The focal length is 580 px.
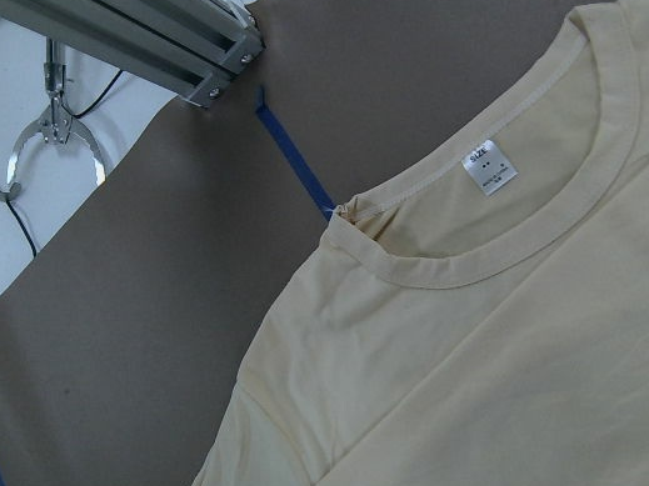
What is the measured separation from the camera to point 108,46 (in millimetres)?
325

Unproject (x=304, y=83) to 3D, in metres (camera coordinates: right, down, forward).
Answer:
(-0.013, -0.106, 0.385)

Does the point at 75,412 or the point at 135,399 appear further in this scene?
the point at 75,412

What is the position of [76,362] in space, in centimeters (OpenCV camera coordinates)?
(-20.2, 9.8, 47.1)

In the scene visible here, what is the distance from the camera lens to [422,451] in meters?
0.33

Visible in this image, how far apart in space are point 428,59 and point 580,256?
0.14 m

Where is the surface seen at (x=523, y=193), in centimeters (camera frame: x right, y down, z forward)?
(10.8, -2.7, 31.5)

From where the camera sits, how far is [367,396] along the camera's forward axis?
0.35 meters

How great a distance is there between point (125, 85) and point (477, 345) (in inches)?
18.41

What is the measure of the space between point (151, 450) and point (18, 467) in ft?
0.52

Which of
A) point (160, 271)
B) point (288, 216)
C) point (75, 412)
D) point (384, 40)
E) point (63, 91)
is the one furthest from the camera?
point (63, 91)

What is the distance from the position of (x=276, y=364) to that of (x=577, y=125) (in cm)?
23.0

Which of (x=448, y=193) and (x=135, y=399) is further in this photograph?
(x=135, y=399)

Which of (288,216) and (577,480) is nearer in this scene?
(577,480)

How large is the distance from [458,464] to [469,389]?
0.04 m

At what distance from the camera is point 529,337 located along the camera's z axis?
30.7 centimetres

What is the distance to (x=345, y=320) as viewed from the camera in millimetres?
360

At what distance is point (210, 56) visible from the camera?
379mm

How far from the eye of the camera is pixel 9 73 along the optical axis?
70.2 centimetres

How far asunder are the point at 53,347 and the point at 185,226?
0.17 meters

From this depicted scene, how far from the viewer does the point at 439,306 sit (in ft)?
1.09

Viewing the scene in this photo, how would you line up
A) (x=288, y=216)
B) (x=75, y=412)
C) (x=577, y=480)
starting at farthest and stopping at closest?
(x=75, y=412) → (x=288, y=216) → (x=577, y=480)

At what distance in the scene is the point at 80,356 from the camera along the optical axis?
1.540ft
